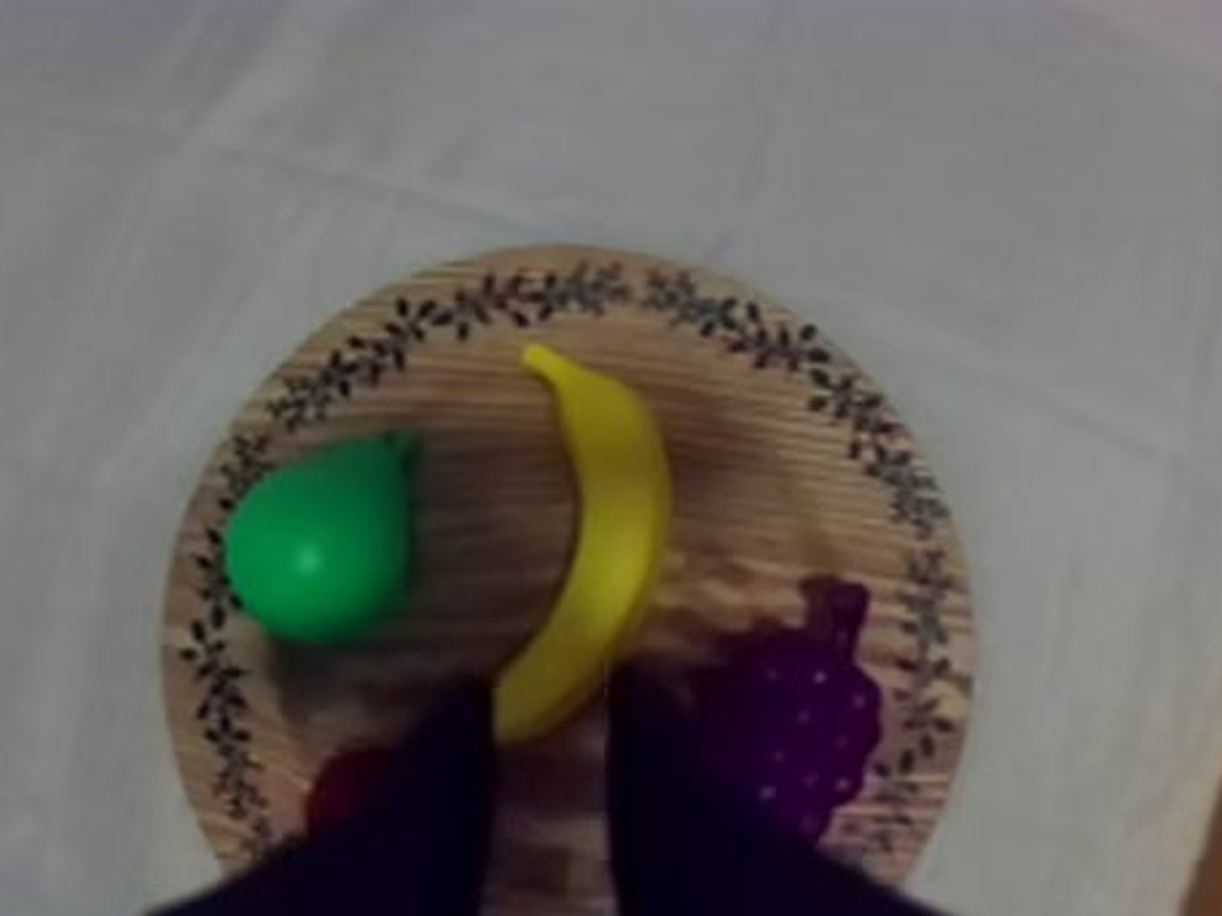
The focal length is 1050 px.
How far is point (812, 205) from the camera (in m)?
0.41
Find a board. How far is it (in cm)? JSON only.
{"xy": [788, 458], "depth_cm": 38.7}
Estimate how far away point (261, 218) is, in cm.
41.5
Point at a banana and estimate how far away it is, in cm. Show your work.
Location: (600, 538)
Edge pixels: (576, 708), (601, 375)
Apparent size = √((601 − 576)² + (708 − 375)²) = 334 px
Actual size ≈ 11.9 cm
Distance from the camera = focal length × actual size ÷ apparent size = 1050 × 11.9 ÷ 334 = 37.4 cm
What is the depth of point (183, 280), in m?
0.41
